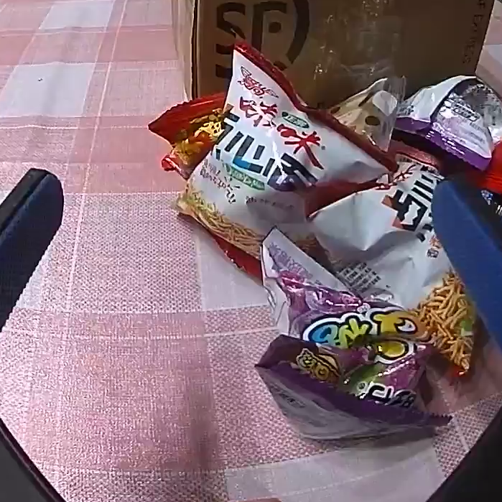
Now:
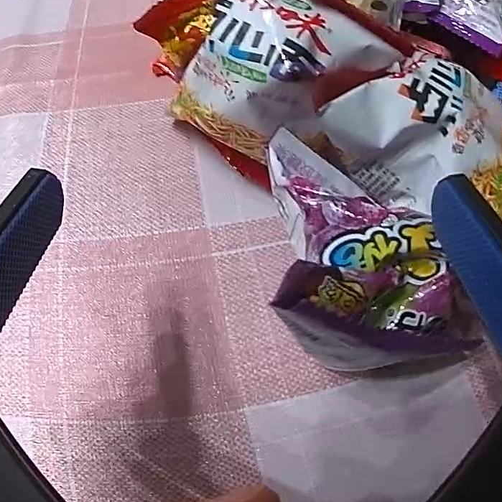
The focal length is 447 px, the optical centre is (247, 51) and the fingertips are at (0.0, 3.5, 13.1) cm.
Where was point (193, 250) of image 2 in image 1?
[189, 330]
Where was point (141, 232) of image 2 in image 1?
[141, 310]
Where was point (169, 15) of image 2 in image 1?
[181, 120]
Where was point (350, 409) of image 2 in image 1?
[323, 476]
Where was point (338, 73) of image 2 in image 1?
[329, 185]
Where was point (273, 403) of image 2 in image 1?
[252, 467]
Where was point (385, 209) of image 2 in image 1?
[360, 299]
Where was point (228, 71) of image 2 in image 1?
[231, 177]
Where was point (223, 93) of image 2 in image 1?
[225, 196]
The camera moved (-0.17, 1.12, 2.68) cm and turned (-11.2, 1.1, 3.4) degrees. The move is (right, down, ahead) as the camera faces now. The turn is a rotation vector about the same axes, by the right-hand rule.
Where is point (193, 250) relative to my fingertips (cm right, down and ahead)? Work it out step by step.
Same point in image 1: (189, 330)
Lens distortion: too large to triangulate
Depth ≈ 21.0 cm
Right of the camera ≈ -2.7 cm
Down from the camera ≈ 10.1 cm
From the fingertips = (right, down, depth) - fingertips = (-2.7, 10.1, 21.0) - (0.0, 3.5, 13.1) = (-2.7, 6.6, 7.9) cm
Between the fingers? no
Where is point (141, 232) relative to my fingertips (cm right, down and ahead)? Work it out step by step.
Same point in image 1: (141, 310)
Lens distortion: too large to triangulate
Depth ≈ 21.8 cm
Right of the camera ≈ -5.6 cm
Down from the camera ≈ 9.6 cm
From the fingertips = (right, down, depth) - fingertips = (-5.6, 9.6, 21.8) - (0.0, 3.5, 13.1) = (-5.6, 6.1, 8.7) cm
Between the fingers? no
